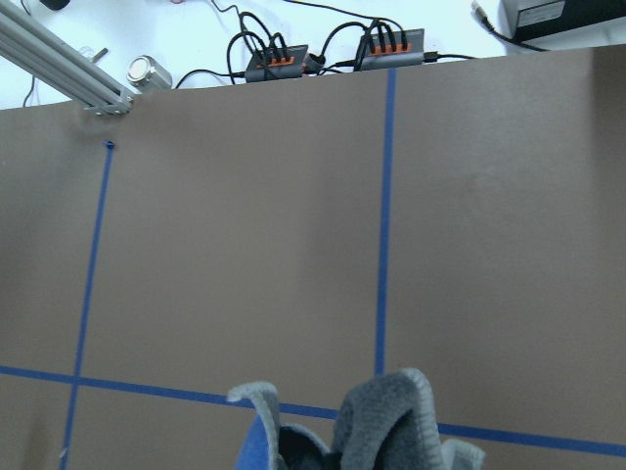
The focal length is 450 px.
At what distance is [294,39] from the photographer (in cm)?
70.4

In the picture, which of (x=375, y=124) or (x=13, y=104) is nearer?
(x=375, y=124)

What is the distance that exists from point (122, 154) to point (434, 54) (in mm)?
454

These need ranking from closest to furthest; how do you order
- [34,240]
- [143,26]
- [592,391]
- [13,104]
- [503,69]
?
1. [592,391]
2. [503,69]
3. [34,240]
4. [143,26]
5. [13,104]

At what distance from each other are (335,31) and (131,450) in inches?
24.34

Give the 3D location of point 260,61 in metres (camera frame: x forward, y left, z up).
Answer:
(0.649, 0.077, 0.247)

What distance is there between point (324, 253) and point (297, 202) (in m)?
0.072

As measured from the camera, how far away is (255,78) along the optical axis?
2.125ft

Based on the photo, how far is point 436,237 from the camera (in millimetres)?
484

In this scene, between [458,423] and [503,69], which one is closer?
[458,423]

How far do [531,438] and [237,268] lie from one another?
354 millimetres

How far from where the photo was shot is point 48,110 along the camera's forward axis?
27.72 inches

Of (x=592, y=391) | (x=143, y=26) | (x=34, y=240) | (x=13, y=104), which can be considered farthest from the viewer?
(x=13, y=104)

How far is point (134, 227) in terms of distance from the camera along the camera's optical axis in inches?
23.96

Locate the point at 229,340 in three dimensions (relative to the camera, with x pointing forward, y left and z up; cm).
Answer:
(53.2, 10.0, -12.5)

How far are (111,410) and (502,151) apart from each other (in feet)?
1.808

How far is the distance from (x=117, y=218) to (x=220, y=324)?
219mm

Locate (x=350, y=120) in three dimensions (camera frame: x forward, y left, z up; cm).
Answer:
(54.3, -4.4, 13.5)

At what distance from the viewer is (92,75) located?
1.893 ft

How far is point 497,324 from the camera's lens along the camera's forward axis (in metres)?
0.448

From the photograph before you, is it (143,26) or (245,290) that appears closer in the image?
(245,290)

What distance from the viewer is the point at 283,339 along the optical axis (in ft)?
1.681

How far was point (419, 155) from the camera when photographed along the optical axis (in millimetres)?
509
